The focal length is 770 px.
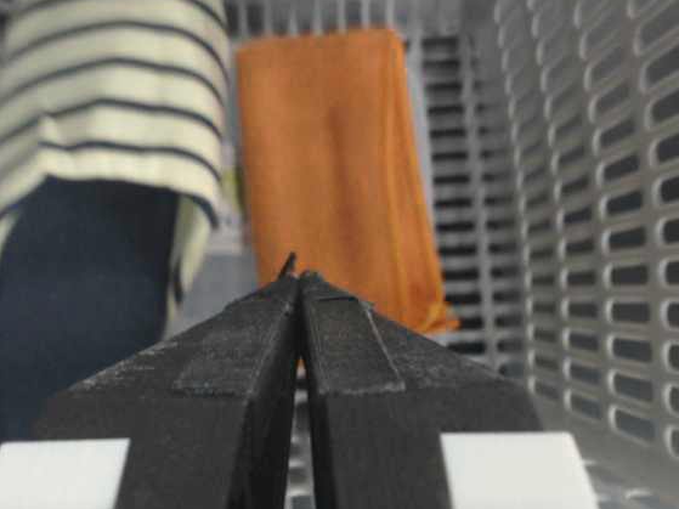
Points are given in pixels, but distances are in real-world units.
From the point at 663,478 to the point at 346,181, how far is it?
0.186m

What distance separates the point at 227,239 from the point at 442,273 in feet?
0.469

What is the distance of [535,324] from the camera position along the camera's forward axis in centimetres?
43.6

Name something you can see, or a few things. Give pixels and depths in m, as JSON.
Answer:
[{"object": "orange cloth", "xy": [329, 153], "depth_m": 0.358}]

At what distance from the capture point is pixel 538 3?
1.352 ft

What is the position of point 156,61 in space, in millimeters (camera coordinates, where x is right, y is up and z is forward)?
(-80, 85, 337)

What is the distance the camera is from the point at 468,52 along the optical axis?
0.482 metres

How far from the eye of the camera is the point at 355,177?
13.91 inches

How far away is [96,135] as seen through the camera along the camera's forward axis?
0.322 metres

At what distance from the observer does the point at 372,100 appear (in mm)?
355

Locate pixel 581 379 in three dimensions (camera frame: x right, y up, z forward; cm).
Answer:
(12.5, -6.5, 40.4)

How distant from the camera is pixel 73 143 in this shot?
1.064ft

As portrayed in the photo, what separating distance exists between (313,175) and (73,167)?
106 mm

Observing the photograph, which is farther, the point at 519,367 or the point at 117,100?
the point at 519,367

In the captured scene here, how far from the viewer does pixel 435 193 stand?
1.537ft

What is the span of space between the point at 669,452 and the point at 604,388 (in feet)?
0.167

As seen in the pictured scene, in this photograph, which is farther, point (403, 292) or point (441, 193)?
point (441, 193)
